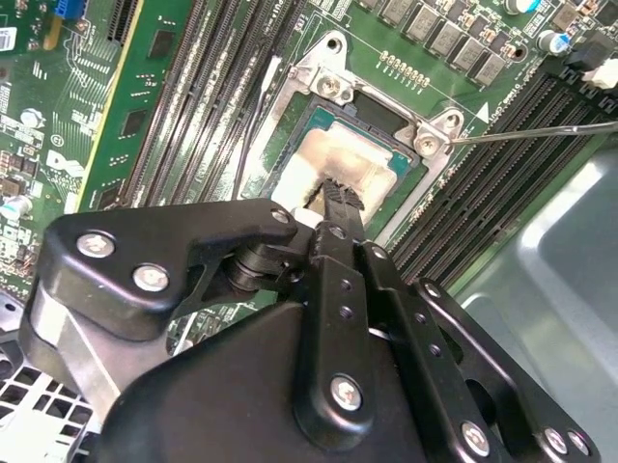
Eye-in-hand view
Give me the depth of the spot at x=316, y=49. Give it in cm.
14.0 cm

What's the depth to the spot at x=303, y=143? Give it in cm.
15.1 cm

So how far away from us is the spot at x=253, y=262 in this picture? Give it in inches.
4.2 in

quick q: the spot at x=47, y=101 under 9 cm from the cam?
no

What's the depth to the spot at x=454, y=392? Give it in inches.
2.9 in

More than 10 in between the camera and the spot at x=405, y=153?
no

